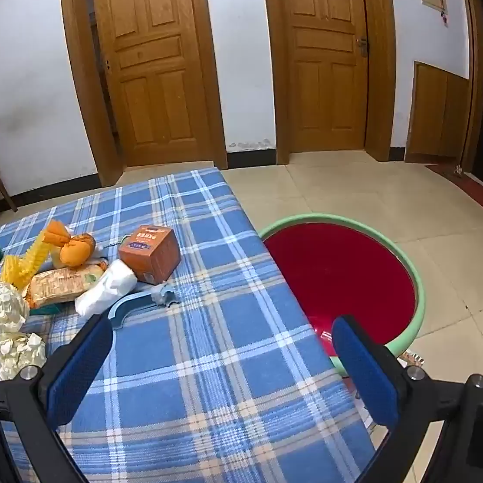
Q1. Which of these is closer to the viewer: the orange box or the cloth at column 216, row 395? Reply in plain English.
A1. Of the orange box and the cloth at column 216, row 395, nearest the camera position is the cloth.

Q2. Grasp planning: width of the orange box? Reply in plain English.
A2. To fit around the orange box, the fingers should spread 5.8 centimeters.

